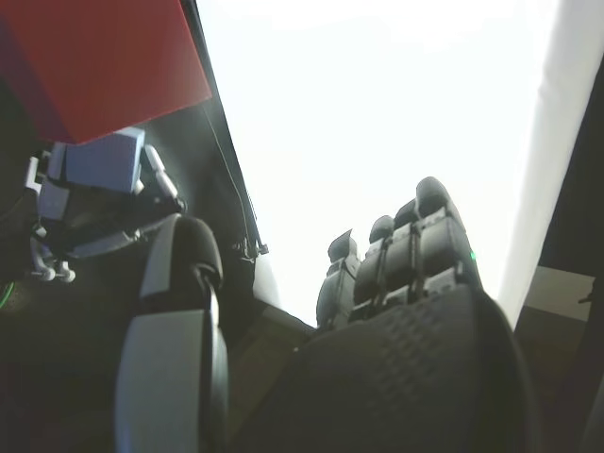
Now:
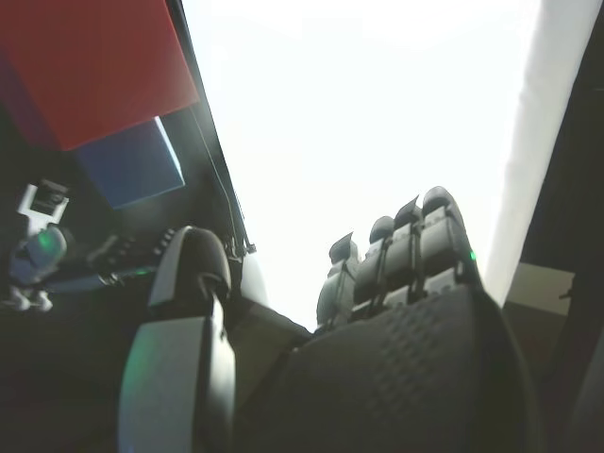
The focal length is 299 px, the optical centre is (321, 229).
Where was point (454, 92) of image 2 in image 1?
[469, 88]
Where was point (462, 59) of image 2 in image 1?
[478, 54]
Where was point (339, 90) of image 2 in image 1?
[351, 88]
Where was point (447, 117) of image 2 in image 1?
[463, 114]
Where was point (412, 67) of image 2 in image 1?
[426, 63]
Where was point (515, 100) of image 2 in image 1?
[534, 95]
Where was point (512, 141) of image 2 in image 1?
[531, 137]
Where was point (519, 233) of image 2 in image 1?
[538, 234]
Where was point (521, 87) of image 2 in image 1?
[540, 81]
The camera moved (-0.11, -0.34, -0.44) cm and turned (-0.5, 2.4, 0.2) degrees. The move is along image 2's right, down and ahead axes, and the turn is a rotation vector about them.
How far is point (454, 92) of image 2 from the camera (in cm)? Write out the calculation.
Match in image 1: (469, 88)
Lens distortion: small
With the camera's turn undone = (469, 88) rotated by (0.5, -2.4, -0.2) degrees = (454, 87)
Disparity in y = 87 - 92 = -5 px, too small to triangulate
Depth ≈ 29.8 cm
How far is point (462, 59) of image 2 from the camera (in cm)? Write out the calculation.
Match in image 1: (478, 54)
Lens distortion: too large to triangulate
Depth ≈ 27.9 cm
